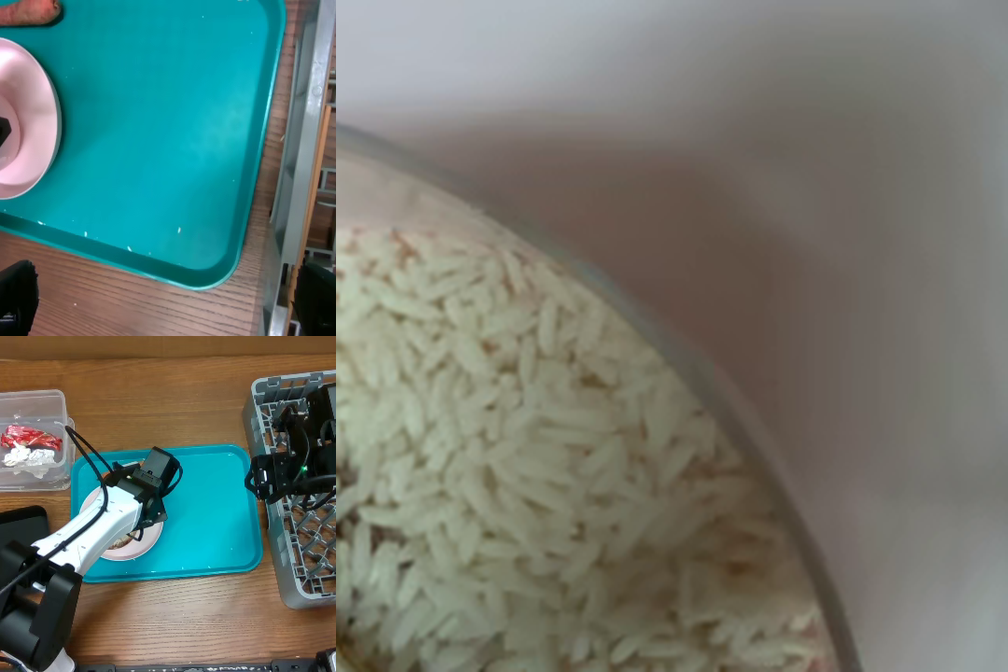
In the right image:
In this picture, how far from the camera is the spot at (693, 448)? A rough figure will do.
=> 120 millimetres.
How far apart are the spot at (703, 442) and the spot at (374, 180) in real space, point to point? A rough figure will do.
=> 46 millimetres.
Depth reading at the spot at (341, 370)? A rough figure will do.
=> 127 millimetres.
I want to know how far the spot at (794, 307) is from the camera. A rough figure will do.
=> 122 millimetres.
